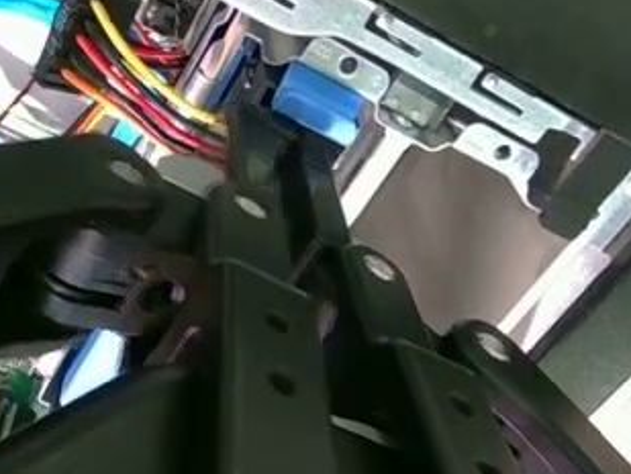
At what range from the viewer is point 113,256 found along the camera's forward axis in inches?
4.14

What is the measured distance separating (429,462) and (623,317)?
9.2cm

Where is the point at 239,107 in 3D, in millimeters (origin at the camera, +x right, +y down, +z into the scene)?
(-15, -25, 154)

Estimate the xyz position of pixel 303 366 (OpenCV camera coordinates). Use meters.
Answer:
(-0.002, 0.014, 0.089)

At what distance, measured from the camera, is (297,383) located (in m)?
0.086

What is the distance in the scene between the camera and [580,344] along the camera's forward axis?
16.9 cm

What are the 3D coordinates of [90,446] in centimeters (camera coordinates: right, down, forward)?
(-2.1, 1.9, 7.3)

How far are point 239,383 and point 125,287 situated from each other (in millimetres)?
34

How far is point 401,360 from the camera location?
10.4 cm

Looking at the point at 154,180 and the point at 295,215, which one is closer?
the point at 154,180

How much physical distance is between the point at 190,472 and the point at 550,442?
5.4 cm

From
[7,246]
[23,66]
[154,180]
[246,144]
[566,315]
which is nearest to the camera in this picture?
[7,246]

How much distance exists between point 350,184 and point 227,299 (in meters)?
0.081

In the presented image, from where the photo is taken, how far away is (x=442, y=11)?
0.133 metres

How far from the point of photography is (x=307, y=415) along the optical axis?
0.270 feet

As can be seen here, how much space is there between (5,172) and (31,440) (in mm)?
37

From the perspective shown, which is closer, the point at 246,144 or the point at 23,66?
the point at 246,144

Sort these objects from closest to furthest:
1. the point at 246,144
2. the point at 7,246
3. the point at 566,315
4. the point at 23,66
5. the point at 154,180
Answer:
the point at 7,246 < the point at 154,180 < the point at 246,144 < the point at 566,315 < the point at 23,66

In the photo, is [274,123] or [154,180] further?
[274,123]

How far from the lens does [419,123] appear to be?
0.528 feet

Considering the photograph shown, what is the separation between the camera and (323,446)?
0.080 m

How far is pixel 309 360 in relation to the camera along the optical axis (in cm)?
9.1

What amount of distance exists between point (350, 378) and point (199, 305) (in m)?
0.025
